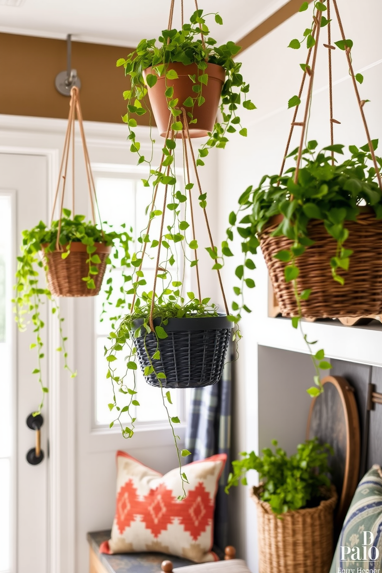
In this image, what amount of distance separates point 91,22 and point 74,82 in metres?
0.24

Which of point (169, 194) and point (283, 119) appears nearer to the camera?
point (283, 119)

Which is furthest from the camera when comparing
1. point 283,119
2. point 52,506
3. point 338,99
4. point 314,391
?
point 52,506

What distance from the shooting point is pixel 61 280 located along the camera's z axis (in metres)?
1.64

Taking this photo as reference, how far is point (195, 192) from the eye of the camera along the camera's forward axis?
8.57ft

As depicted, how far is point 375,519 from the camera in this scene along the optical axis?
1533 millimetres

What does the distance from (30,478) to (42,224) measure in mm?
1221

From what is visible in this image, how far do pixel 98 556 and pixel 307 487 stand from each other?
0.88m

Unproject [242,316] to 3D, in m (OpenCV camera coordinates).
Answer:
(0.21, 0.12, 2.30)

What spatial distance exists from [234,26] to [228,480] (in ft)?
5.92

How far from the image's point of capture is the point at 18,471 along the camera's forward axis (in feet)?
7.78

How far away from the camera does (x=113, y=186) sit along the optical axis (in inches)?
98.5

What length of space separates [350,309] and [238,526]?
1798 mm

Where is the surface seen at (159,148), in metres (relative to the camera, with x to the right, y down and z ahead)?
(-0.14, -0.60, 2.45)

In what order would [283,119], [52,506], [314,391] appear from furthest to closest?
[52,506] → [283,119] → [314,391]

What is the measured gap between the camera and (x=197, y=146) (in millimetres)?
2561

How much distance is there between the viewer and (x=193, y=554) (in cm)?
216

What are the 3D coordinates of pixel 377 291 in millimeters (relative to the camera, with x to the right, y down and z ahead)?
(274, 7, 833)

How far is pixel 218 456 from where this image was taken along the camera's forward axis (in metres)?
2.29

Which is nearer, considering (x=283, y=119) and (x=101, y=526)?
(x=283, y=119)

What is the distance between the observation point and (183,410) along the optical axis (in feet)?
8.64

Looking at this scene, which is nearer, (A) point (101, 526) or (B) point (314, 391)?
(B) point (314, 391)

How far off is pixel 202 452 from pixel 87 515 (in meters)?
0.56
